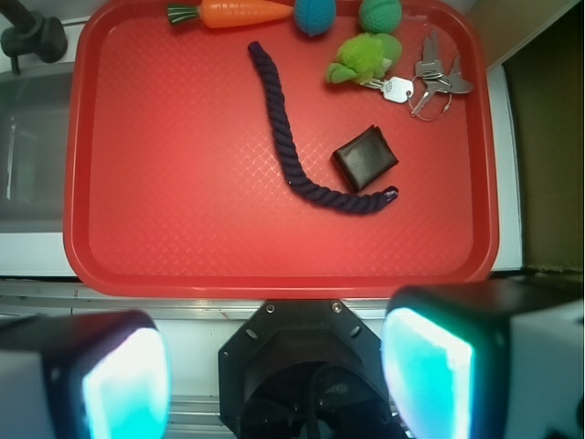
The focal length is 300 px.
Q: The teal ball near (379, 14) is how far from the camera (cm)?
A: Somewhere near 27 cm.
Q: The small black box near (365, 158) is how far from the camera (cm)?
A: Somewhere near 27 cm.
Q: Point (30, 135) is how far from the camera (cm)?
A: Somewhere near 30 cm.
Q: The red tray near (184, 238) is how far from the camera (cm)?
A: Somewhere near 29 cm.
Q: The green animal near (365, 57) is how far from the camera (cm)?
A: Somewhere near 26 cm.
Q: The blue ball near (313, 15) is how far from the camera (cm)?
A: Somewhere near 27 cm.
